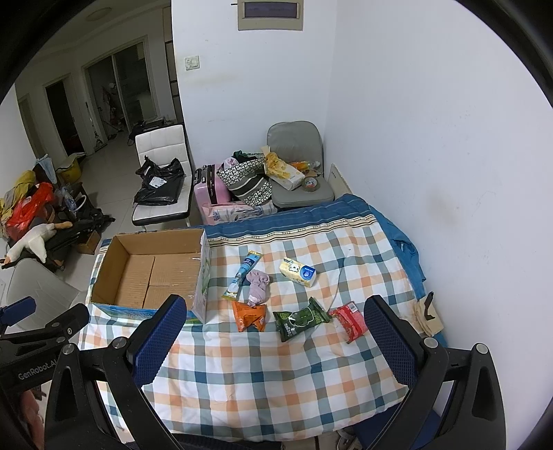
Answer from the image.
Q: How far is the spot at pixel x=180, y=63 from where the picture was taken in metres? Return JSON.
A: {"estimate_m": 0.911}
Q: Range to the spot at pixel x=125, y=321 in metres? Return JSON.
A: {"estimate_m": 0.485}
Q: Could you figure out which of the spot at pixel x=262, y=281 and the spot at pixel x=309, y=190 is farther away? Return JSON.
A: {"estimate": "spot at pixel x=309, y=190"}
